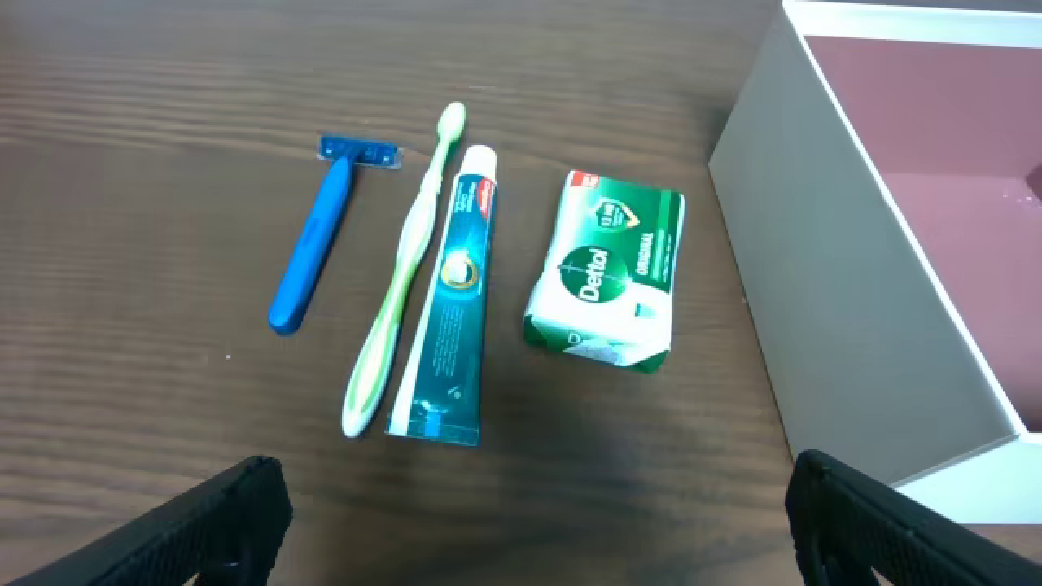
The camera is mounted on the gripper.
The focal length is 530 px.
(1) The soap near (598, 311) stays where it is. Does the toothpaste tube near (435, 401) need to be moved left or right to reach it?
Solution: right
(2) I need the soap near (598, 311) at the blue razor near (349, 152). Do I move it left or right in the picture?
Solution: left
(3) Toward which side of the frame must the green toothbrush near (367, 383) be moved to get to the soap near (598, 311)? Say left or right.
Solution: right
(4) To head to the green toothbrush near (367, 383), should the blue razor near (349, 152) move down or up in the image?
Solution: down
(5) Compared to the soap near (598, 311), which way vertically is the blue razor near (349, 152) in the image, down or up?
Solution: up
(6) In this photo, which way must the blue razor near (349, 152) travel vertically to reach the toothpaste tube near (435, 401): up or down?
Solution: down
